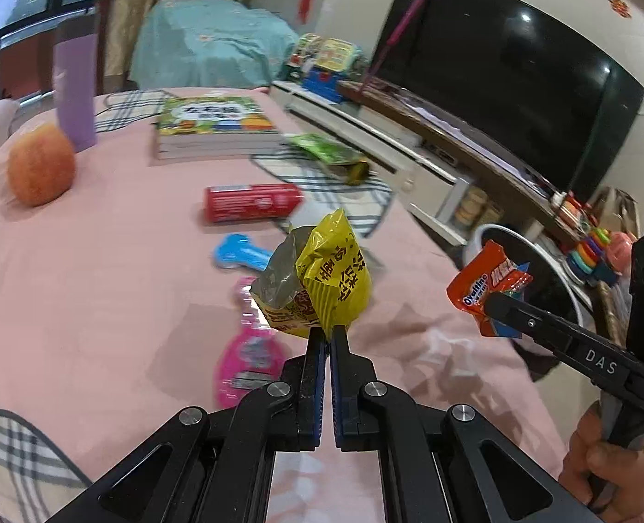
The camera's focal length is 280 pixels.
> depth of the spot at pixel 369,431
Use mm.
66 millimetres
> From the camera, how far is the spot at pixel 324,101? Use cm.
127.1 centimetres
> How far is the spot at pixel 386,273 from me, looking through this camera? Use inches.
10.1 inches
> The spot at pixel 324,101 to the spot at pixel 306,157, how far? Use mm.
1121 millimetres
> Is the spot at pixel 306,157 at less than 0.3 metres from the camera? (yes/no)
No
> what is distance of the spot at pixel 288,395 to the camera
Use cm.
7.5 centimetres
